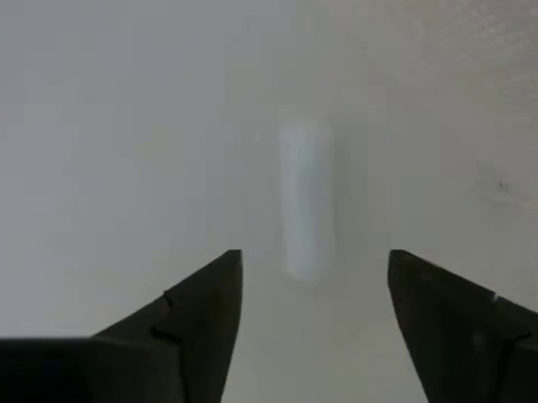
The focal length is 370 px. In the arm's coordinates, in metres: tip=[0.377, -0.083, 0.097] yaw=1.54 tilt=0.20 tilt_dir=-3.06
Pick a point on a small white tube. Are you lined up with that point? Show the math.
Small white tube: at (309, 200)
Going straight down, the gripper lands at: (302, 206)
Offset right in the picture ≈ 0.004 m
Offset up in the picture ≈ 0.003 m
Picture right, in the arm's axes = (cos(yaw), sin(yaw)) = (cos(1.54), sin(1.54)) = (0.031, 1.000)
Picture up, in the arm's axes = (-sin(yaw), cos(yaw)) = (-1.000, 0.031)
Move = offset right × picture right + offset up × picture up = 0.004 × (0.031, 1.000) + 0.003 × (-1.000, 0.031) = (-0.003, 0.004) m
Target = tip + move = (0.377, -0.083) + (-0.003, 0.004) = (0.374, -0.079) m
Distance to move = √((-0.003)² + 0.004²) = 0.005 m
Lined up (within 0.02 m)? 0.005 < 0.02, so yes
